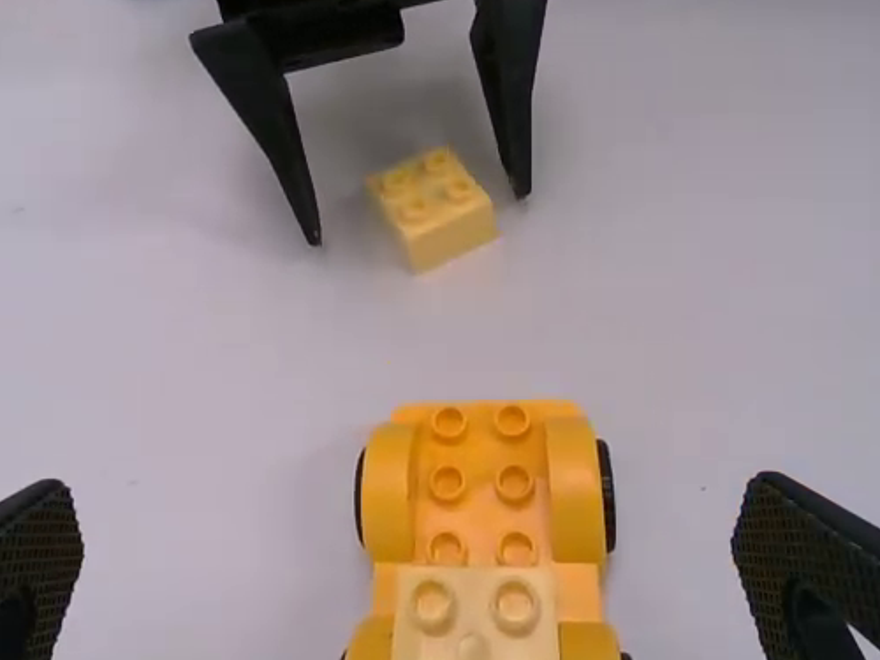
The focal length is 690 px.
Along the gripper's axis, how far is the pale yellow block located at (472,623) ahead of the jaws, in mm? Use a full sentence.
The gripper's remaining advance to be level with the pale yellow block located at (472,623) is 17mm.

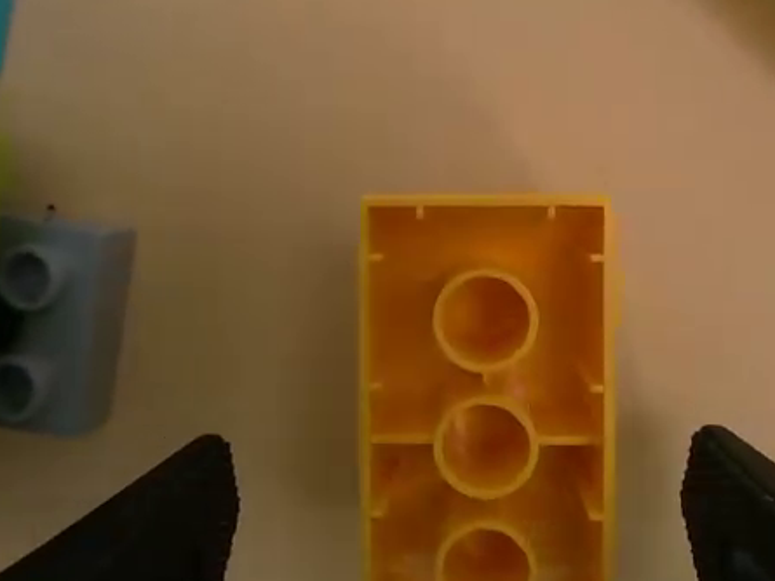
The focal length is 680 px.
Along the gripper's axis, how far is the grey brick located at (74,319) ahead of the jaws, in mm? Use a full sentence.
The gripper's remaining advance to be level with the grey brick located at (74,319) is 17mm.

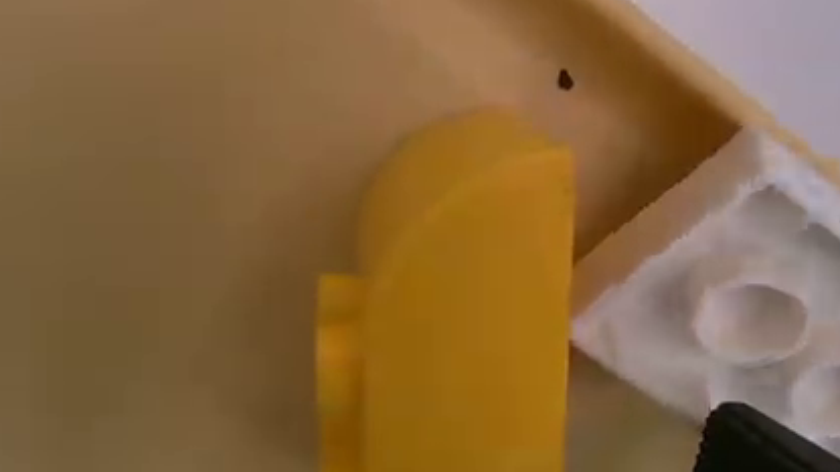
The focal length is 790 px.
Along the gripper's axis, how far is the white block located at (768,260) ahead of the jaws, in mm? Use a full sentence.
The gripper's remaining advance to be level with the white block located at (768,260) is 7mm.

